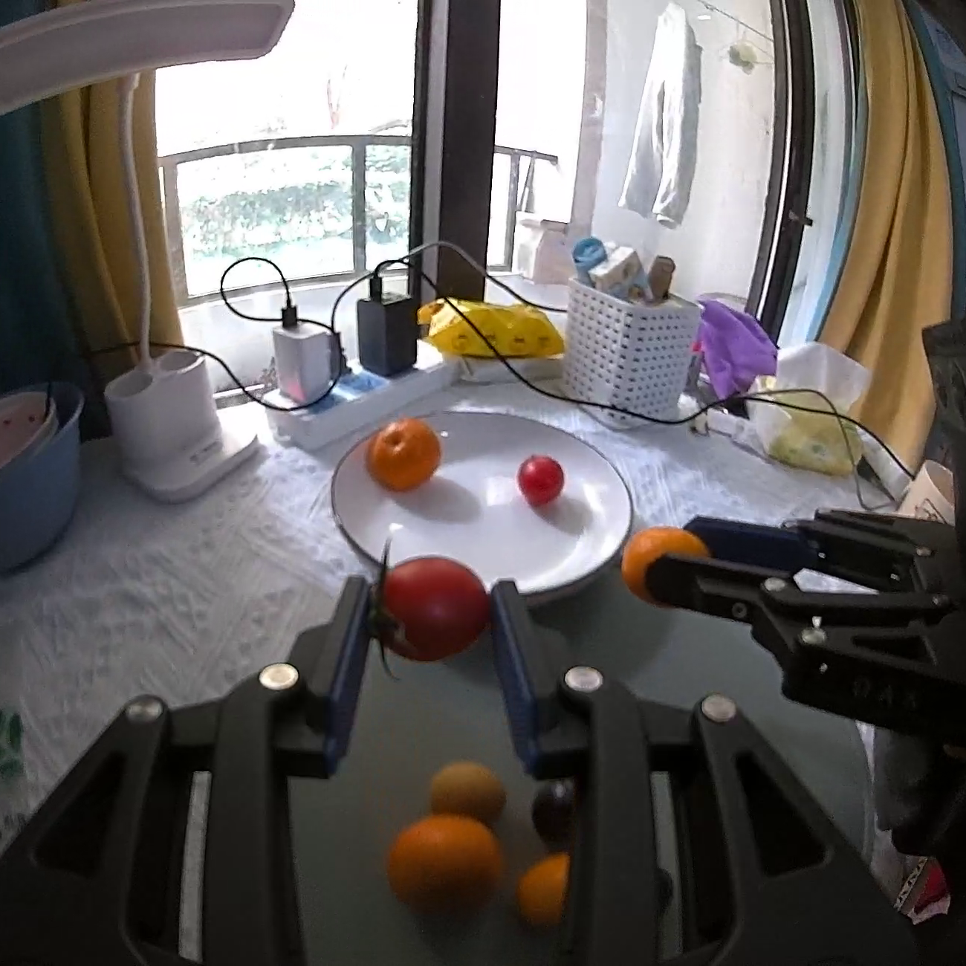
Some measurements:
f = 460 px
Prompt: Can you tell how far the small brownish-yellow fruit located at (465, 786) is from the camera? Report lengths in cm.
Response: 13.4 cm

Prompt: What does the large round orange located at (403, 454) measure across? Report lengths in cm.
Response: 4.8 cm

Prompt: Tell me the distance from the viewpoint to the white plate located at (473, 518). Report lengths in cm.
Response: 27.6 cm

